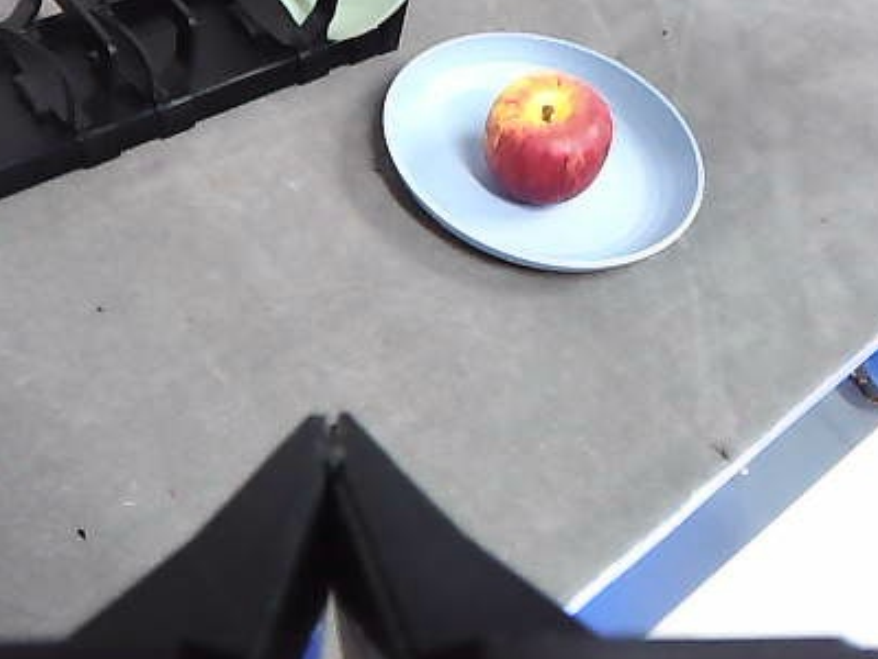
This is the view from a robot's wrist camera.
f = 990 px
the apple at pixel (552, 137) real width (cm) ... 7
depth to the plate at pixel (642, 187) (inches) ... 24
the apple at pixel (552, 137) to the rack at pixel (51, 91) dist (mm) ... 294
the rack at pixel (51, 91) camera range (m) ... 0.59
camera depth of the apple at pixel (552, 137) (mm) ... 570
